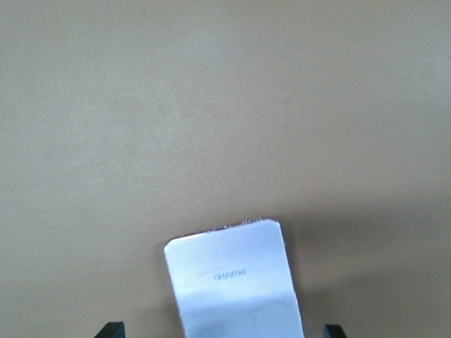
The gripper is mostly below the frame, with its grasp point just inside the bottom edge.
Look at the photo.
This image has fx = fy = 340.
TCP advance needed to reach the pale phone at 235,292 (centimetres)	4.7
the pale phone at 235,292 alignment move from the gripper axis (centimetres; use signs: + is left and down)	(-0.3, -0.3)
